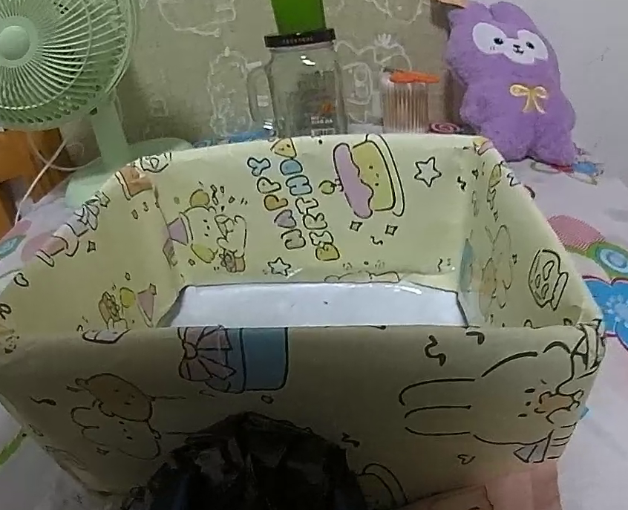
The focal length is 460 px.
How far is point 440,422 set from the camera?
0.113 m

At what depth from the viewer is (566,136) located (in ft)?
1.449

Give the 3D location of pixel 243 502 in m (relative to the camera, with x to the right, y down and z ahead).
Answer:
(-0.017, 0.062, 0.102)

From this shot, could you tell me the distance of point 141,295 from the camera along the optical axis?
228 millimetres

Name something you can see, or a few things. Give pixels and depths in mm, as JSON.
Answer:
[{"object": "black crumpled wad", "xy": [256, 489], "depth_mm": 105}]

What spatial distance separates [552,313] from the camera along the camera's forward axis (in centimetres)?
12.1

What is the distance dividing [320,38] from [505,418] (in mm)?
408

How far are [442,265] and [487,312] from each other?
2.51 inches

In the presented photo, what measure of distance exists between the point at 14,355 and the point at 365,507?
0.354ft

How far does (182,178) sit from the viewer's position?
24.3 centimetres

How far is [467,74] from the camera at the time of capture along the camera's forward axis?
18.59 inches

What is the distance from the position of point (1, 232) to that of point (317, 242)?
2.196ft

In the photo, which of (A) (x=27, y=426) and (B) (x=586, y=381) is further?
(A) (x=27, y=426)

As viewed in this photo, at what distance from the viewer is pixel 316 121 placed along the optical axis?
460 millimetres

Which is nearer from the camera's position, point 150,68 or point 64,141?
point 150,68

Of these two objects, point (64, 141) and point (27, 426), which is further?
point (64, 141)

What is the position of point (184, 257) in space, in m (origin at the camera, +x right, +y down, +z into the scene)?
(-0.077, 0.000, 0.267)

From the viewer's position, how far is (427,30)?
53.2cm
